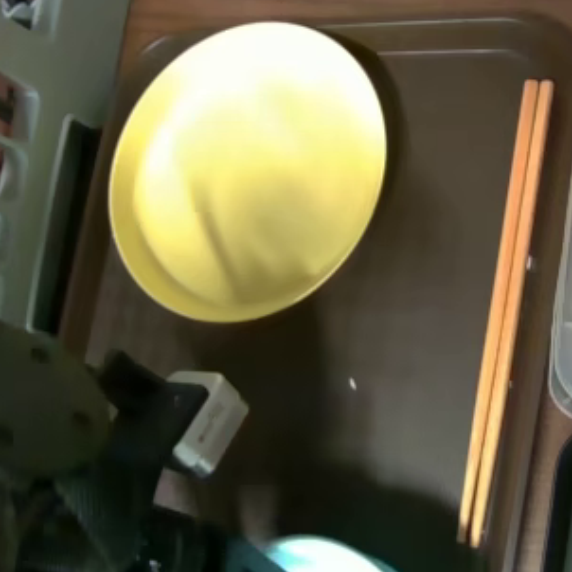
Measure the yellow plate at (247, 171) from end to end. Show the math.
Real span: about 18.4 cm
Edges: (178, 311), (317, 33)
Span in pixels = sqrt((317 - 178)^2 + (311 - 33)^2) = 311 px
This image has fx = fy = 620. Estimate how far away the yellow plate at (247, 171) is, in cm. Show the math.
Depth = focal length * real span / span in pixels = 620 * 18.4 / 311 = 36.7 cm
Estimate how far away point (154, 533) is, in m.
0.23
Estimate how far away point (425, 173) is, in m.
0.34
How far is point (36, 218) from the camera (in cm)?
39.6
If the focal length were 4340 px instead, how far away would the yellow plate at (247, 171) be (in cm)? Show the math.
Depth = focal length * real span / span in pixels = 4340 * 18.4 / 311 = 256.8 cm
